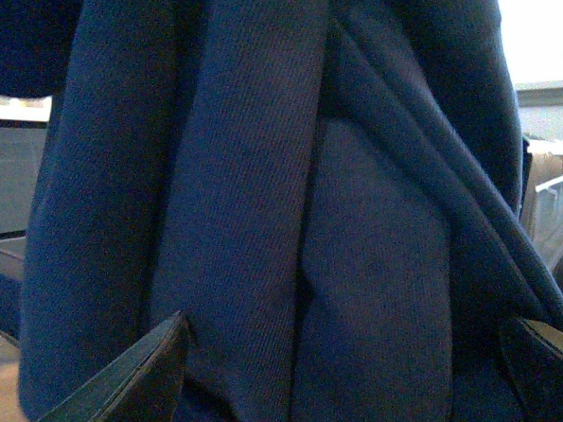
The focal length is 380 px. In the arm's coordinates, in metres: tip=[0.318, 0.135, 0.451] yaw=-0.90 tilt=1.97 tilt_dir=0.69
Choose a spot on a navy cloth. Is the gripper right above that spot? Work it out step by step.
Navy cloth: pixel (283, 189)
Going straight down, the gripper lands at: (332, 316)
Error right in the image: about -0.014 m
Error up in the image: about -0.010 m, after correcting for the viewing angle (in raw pixels, the point is above the landing spot)
Image right, in the arm's axes = (cos(yaw), sin(yaw)) = (cos(-0.90), sin(-0.90)) = (0.622, -0.783)
Image up, in the arm's axes = (-sin(yaw), cos(yaw)) = (0.783, 0.622)
Move = error right * image right + error up * image up = -0.014 * (0.622, -0.783) + (-0.010) * (0.783, 0.622) = (-0.017, 0.005) m
New position = tip + move = (0.318, 0.135) + (-0.017, 0.005) = (0.301, 0.140) m
Distance to move = sqrt((-0.017)^2 + 0.005^2) = 0.018 m
Lined up (within 0.02 m)? 0.018 < 0.02, so yes
